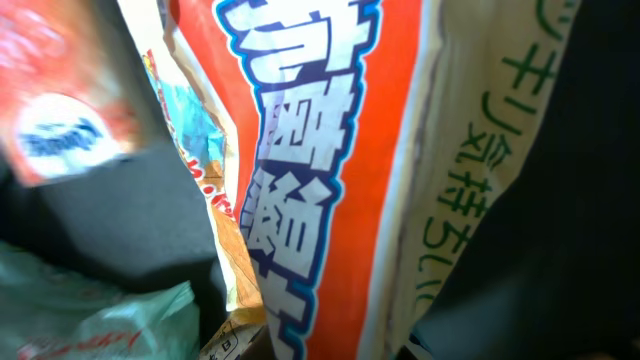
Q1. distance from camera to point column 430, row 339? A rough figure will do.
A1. 142 millimeters.

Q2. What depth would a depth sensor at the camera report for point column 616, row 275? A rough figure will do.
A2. 127 millimeters.

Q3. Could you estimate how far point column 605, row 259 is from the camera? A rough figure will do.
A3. 127 millimeters.

